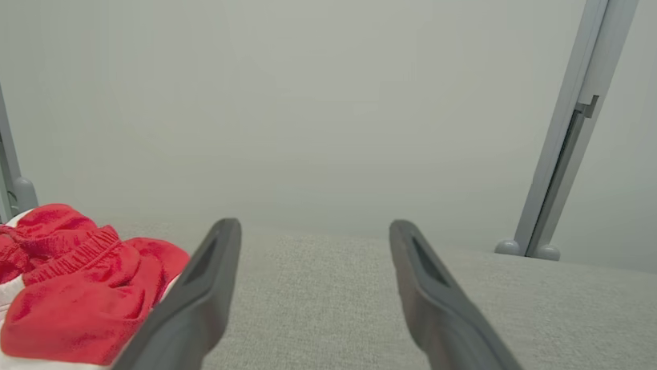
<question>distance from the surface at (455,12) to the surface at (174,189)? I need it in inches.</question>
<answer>22.7</answer>
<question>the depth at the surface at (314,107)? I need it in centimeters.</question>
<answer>66.4</answer>
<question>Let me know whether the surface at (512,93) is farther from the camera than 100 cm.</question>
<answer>no</answer>
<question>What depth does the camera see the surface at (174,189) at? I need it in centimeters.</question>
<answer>76.3</answer>
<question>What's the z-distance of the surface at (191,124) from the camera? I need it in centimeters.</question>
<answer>70.8</answer>
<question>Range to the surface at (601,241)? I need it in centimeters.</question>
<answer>68.1</answer>
